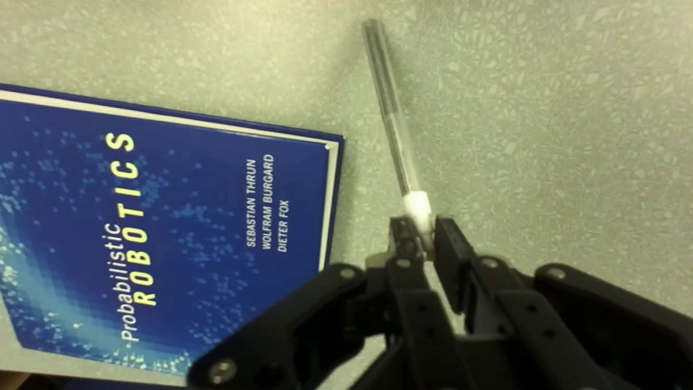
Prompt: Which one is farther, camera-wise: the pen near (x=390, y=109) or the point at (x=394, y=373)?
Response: the pen near (x=390, y=109)

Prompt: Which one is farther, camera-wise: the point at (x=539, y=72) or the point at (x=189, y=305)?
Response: the point at (x=189, y=305)

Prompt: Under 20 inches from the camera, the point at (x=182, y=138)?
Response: yes

